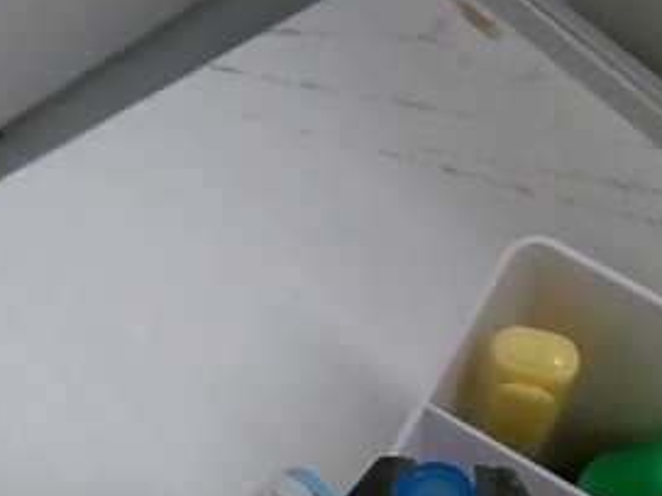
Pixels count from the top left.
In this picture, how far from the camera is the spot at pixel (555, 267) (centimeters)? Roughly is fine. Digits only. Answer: 24
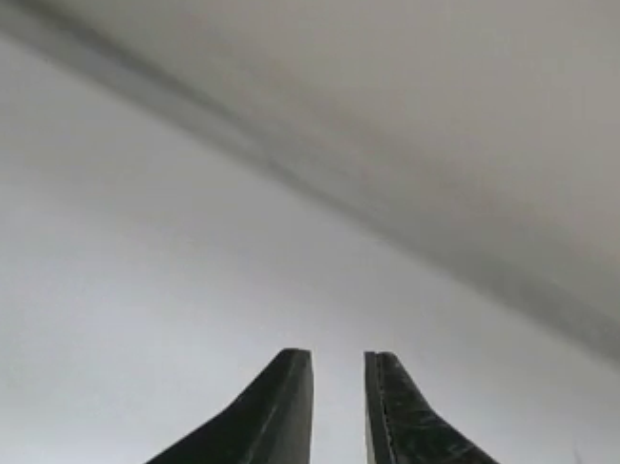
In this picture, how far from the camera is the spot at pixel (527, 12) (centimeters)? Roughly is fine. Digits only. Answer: 45
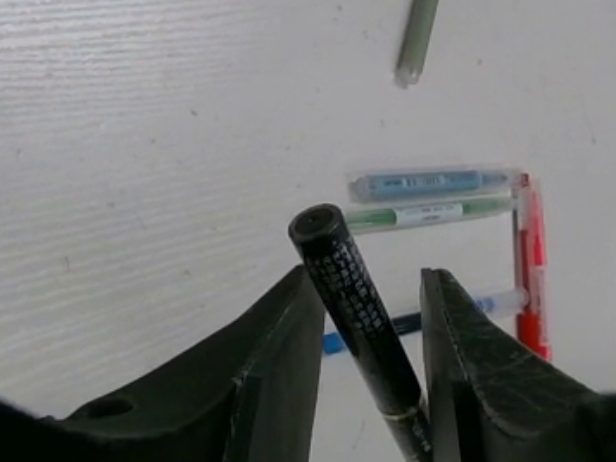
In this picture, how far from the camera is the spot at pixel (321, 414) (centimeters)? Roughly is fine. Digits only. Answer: 31
